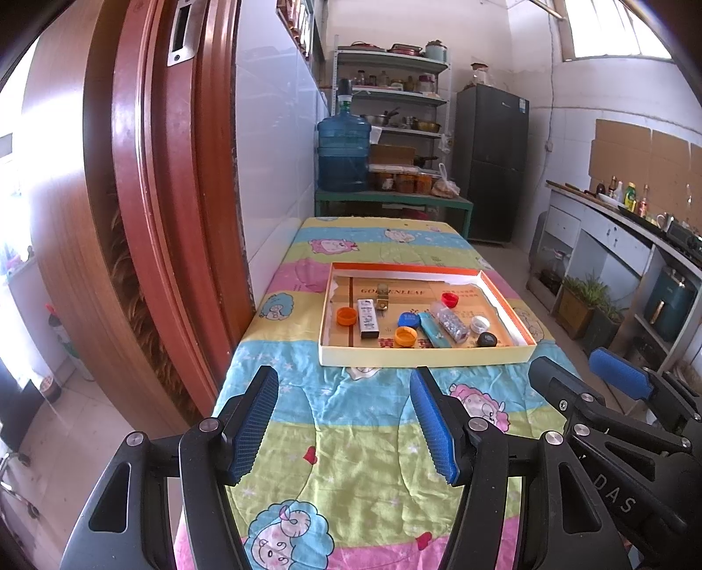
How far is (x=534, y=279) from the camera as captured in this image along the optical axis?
1.50 meters

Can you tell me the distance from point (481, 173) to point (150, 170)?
2.39 meters

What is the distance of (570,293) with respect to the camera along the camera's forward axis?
1.12m

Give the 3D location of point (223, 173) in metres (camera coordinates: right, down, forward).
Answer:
(-0.148, -0.153, 0.278)

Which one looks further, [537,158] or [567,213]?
[537,158]

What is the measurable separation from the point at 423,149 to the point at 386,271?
7.562 feet

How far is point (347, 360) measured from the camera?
316 mm

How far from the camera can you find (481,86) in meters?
1.48

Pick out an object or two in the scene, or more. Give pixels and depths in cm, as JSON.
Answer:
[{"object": "shallow cardboard box", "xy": [421, 356], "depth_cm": 31.0}]

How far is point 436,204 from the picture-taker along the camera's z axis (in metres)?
1.25

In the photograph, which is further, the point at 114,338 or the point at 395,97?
the point at 395,97

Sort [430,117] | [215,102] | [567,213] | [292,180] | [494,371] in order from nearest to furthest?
1. [215,102]
2. [494,371]
3. [292,180]
4. [567,213]
5. [430,117]

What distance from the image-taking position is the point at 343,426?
0.25 metres

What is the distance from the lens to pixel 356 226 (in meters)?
0.80

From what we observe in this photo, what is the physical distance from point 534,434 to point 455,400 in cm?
24.8

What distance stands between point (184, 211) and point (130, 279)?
0.576ft

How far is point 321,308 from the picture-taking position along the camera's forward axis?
423 millimetres

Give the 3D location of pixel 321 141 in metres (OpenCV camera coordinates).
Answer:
(-0.118, -0.762, 1.134)
